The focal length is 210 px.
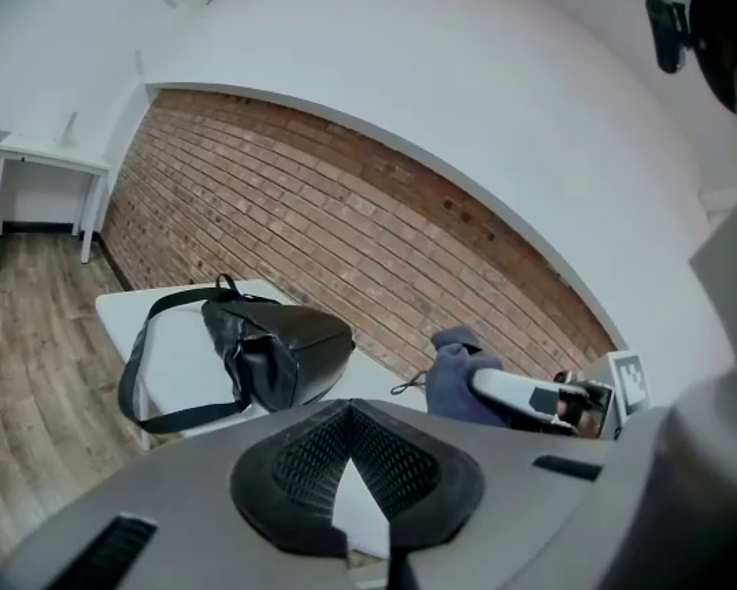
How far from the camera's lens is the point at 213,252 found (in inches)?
31.83

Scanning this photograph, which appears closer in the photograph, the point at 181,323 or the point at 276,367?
the point at 276,367

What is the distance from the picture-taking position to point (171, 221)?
2.687 feet

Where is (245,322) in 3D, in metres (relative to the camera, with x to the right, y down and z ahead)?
(-0.200, 0.045, 0.302)

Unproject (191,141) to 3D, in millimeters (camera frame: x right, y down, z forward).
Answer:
(-981, -897, 772)

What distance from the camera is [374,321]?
0.77 m

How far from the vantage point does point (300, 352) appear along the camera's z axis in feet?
1.01

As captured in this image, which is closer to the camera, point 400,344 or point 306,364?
point 306,364

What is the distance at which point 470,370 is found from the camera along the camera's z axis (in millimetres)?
182

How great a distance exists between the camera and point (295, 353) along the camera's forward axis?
0.30m

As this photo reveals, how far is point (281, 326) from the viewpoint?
32.0cm

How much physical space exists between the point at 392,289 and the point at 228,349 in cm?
57.8

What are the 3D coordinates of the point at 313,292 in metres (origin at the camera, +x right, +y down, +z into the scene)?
(-0.214, -0.011, 0.780)

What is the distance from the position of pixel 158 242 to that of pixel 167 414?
1.25 meters

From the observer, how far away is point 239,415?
255mm

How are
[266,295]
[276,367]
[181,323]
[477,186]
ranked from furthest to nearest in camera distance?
1. [266,295]
2. [477,186]
3. [181,323]
4. [276,367]

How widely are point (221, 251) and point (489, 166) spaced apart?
1.10 m

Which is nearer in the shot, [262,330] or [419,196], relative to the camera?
[262,330]

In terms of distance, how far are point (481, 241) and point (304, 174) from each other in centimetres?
72.5

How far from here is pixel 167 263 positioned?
844 mm

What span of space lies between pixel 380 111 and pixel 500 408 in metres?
0.81

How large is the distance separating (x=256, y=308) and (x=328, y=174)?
0.63 metres

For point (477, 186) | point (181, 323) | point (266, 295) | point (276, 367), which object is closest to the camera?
point (276, 367)
